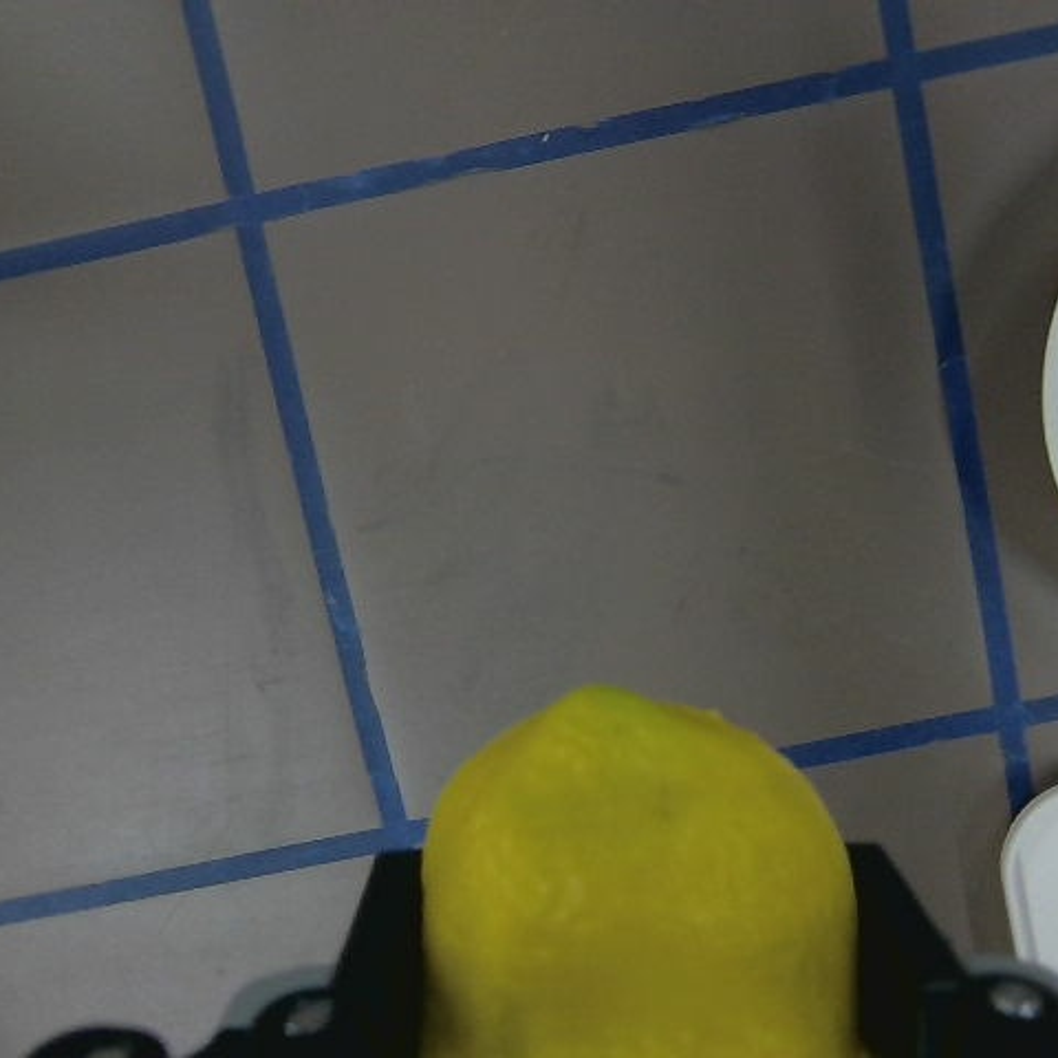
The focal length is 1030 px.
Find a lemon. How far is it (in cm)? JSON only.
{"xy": [642, 893], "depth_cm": 12.0}
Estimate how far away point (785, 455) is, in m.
0.38
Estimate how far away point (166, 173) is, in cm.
36.4
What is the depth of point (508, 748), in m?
0.14
